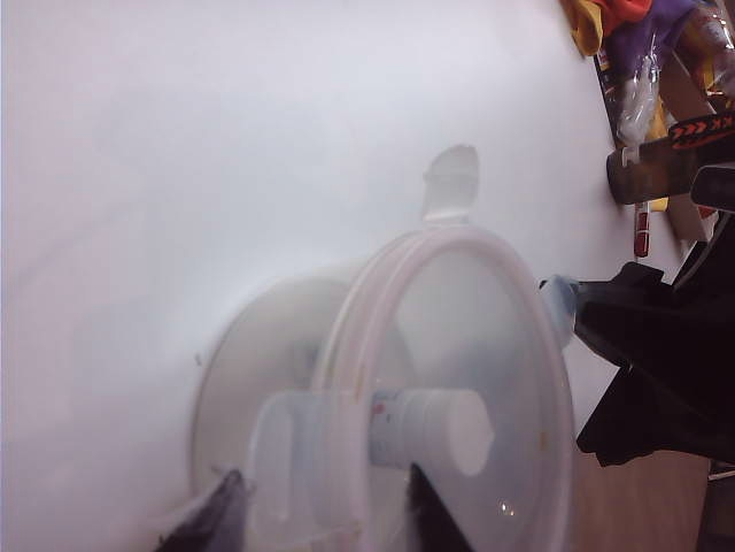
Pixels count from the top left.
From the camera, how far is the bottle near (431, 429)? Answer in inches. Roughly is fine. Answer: 8 in
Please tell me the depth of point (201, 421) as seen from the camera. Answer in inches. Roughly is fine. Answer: 7 in
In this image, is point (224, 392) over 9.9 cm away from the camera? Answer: yes
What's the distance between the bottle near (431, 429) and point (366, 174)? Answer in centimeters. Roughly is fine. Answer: 15 cm
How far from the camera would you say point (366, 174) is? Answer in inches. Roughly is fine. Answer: 11 in
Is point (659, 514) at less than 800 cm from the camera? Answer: yes
